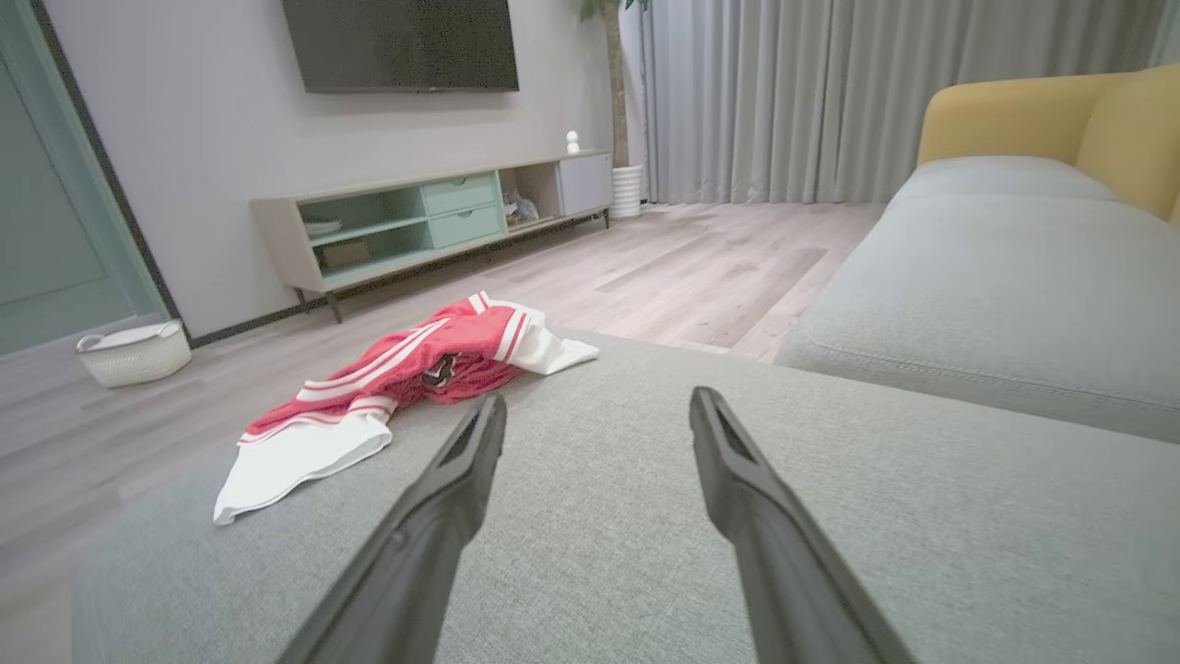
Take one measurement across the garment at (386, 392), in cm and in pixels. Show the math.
Physical size ~ 29.1 cm
Endpoints: (235, 461), (544, 321)
Size in the image = sqrt((544 - 235)**2 + (461 - 321)**2) = 339 px
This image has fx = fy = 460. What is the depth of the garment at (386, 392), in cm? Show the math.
Depth = focal length * physical size / size in the image = 460 * 29.1 / 339 = 39.5 cm
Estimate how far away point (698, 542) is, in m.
0.236
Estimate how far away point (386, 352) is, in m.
0.388
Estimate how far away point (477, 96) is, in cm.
257.1
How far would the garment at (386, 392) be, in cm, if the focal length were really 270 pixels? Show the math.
Depth = focal length * physical size / size in the image = 270 * 29.1 / 339 = 23.2 cm
